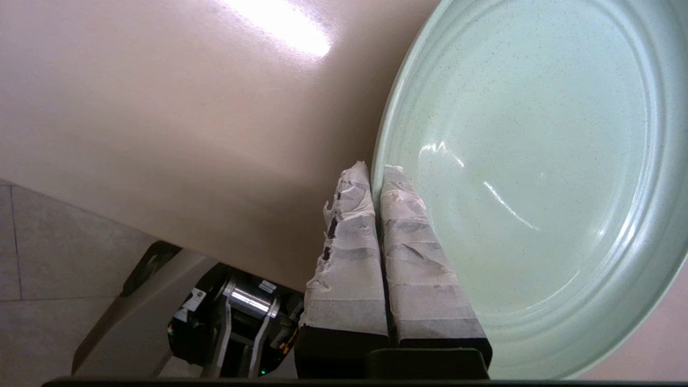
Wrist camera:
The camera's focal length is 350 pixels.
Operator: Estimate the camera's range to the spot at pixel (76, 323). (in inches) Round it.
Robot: 38 in
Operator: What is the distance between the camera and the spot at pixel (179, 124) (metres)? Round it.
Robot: 0.14 m
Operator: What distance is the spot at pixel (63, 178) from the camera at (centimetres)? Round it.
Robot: 14 cm
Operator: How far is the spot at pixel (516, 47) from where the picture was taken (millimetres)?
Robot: 147 mm
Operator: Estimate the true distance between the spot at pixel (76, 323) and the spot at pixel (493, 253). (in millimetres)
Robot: 1196 mm
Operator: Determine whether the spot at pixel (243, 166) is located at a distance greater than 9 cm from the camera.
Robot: Yes
